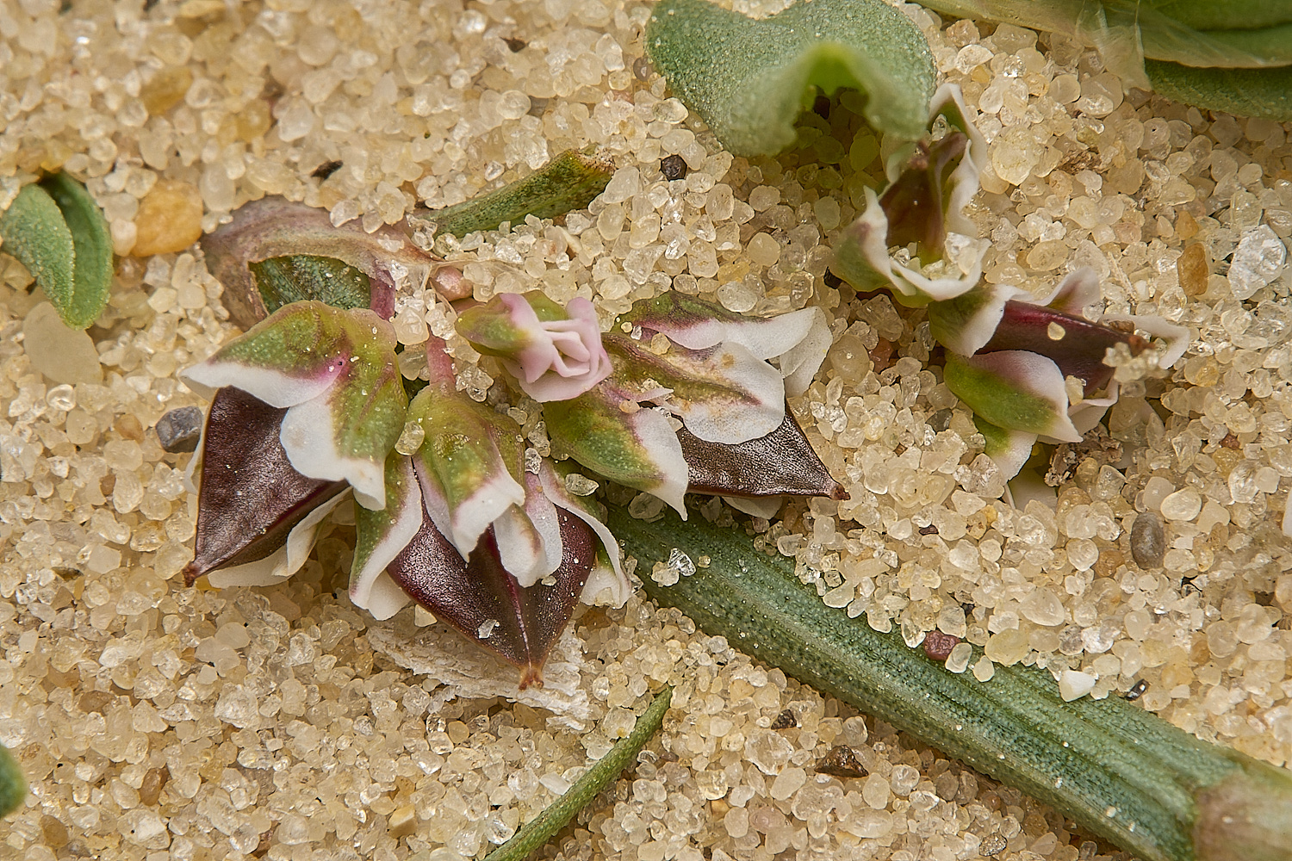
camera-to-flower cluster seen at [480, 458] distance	26 mm
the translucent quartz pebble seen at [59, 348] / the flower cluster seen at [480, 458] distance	11 mm
